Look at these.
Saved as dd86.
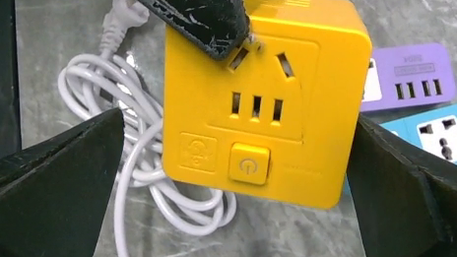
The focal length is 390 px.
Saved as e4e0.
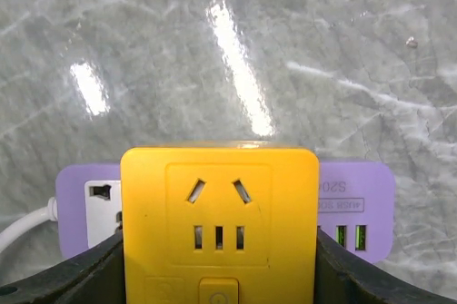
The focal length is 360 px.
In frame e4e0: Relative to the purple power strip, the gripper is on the left.
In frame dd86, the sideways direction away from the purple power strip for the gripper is left.
